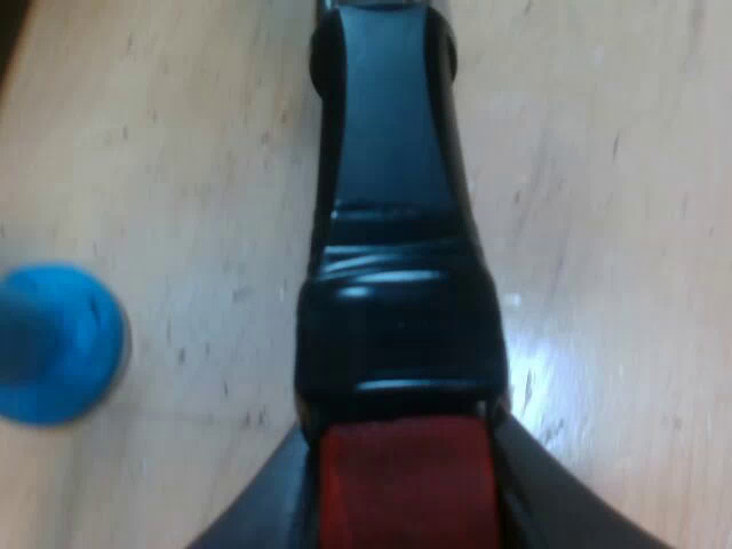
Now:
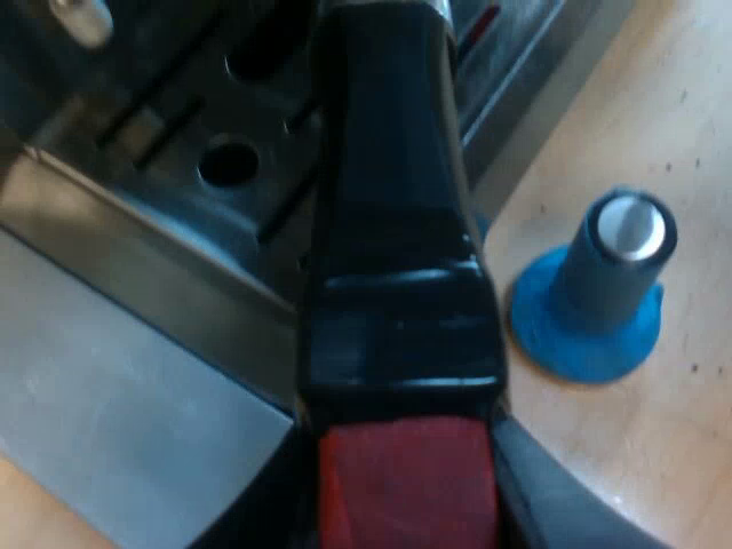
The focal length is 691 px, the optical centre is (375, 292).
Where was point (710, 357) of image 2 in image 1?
[196, 339]
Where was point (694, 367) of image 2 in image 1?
[182, 355]
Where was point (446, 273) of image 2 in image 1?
moved
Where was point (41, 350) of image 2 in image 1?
out of view
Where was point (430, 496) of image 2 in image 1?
moved
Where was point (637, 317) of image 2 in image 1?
[69, 341]
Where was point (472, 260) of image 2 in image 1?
moved
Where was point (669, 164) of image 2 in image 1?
[125, 130]
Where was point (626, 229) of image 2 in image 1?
out of view
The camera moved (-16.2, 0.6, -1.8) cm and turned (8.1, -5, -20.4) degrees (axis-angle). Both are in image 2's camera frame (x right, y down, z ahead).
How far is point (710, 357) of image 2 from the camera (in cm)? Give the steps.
Match in image 1: (196, 339)
Lens distortion: small
Corrected for the turn = (196, 339) rotated by (-8.1, 5, 20.4) degrees = (234, 380)
Disparity in x = 234 - 710 = -476 px
Pixels from centre = 234 - 375 = -141 px
Depth = (focal length * move right - pixels from centre * move ahead) / disparity = (691 * (-16.2) - (-141) * (-1.8)) / (-476) = (-11194.2 - 253.8) / (-476) = -11448 / (-476) = 24.1 cm
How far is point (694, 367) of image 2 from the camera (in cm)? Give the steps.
Match in image 1: (182, 355)
Lens distortion: small
Corrected for the turn = (182, 355) rotated by (-8.1, 5, 20.4) degrees = (215, 390)
Disparity in x = 215 - 694 = -479 px
Pixels from centre = 215 - 375 = -160 px
Depth = (focal length * move right - pixels from centre * move ahead) / disparity = (691 * (-16.2) - (-160) * (-1.8)) / (-479) = (-11194.2 - 288) / (-479) = -11482.2 / (-479) = 24.0 cm
